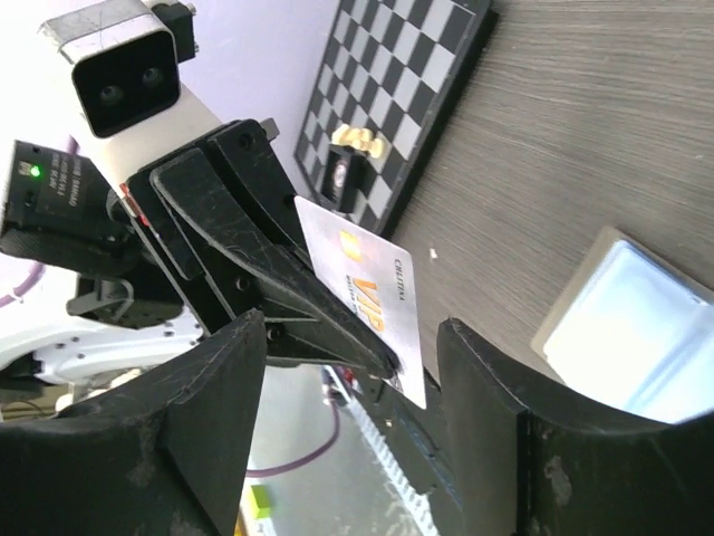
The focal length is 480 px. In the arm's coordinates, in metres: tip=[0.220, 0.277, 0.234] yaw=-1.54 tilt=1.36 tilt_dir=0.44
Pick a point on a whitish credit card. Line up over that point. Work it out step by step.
Whitish credit card: at (384, 293)
Where the gripper would land: (703, 347)
Offset right in the image ≈ -0.005 m
Offset up in the image ≈ 0.012 m
Image right, in the arm's axes = (cos(yaw), sin(yaw)) = (cos(-1.54), sin(-1.54)) = (0.031, -1.000)
Image up, in the arm's axes = (-sin(yaw), cos(yaw)) = (1.000, 0.031)
Move = offset right × image right + offset up × image up = -0.005 × (0.031, -1.000) + 0.012 × (1.000, 0.031) = (0.012, 0.005) m
Target = tip + move = (0.220, 0.277) + (0.012, 0.005) = (0.232, 0.282) m
Length of the move = √(0.012² + 0.005²) = 0.013 m
Lined up already (within 0.02 m)? 0.013 < 0.02, so yes
